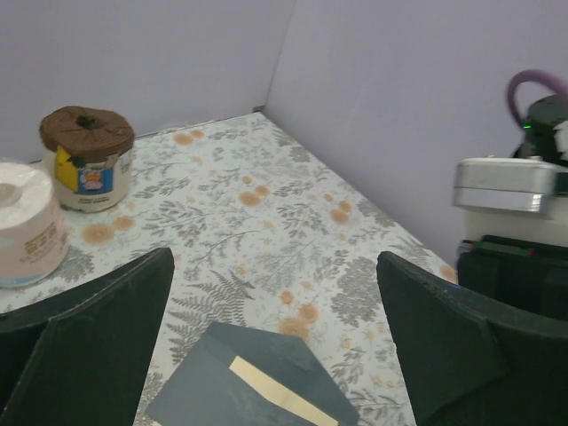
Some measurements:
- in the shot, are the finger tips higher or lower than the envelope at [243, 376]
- Higher.
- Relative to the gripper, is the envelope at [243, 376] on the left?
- yes
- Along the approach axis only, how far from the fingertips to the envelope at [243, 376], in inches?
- 1.4 inches forward.
